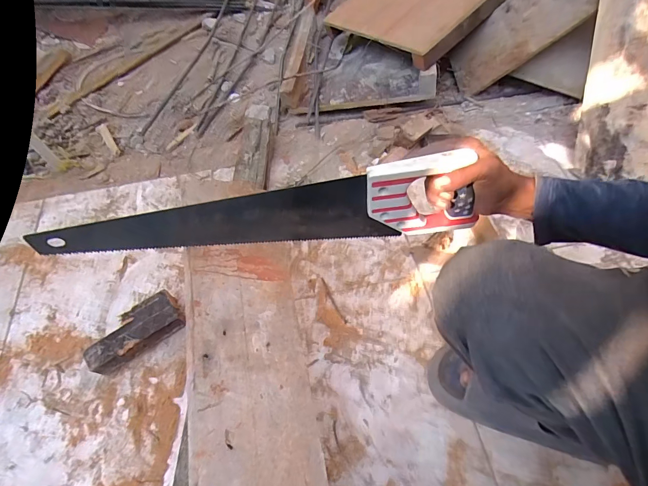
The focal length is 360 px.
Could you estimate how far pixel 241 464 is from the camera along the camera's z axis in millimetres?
408

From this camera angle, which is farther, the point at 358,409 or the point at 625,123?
the point at 625,123

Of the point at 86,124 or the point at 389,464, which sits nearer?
the point at 389,464

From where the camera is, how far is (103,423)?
59.7 cm

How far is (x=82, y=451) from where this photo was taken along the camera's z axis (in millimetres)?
577

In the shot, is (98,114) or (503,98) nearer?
(503,98)

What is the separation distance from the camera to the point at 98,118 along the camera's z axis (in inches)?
43.84

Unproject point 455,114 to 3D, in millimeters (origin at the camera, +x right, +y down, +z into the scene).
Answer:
(349, -339, 946)

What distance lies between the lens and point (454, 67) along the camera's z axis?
3.340ft

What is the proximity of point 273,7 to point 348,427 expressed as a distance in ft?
4.827

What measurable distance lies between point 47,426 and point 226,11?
141.2 centimetres

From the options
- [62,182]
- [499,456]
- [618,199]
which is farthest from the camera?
[62,182]

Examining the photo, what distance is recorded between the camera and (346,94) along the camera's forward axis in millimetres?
1007

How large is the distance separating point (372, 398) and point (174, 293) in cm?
43.0

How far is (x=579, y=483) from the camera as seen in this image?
526 mm

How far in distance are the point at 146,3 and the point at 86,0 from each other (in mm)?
224

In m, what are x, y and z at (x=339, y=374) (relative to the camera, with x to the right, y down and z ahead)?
(0.026, 0.228, 0.618)

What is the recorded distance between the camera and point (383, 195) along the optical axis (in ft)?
1.400

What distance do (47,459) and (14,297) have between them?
0.337 metres

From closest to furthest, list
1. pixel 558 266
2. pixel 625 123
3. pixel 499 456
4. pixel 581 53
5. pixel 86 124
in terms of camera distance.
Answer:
pixel 558 266 < pixel 499 456 < pixel 625 123 < pixel 581 53 < pixel 86 124

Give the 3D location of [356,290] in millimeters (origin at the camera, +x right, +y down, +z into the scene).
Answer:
(63, 93, 695)

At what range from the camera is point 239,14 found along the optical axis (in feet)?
4.472

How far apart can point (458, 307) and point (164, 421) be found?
21.12 inches
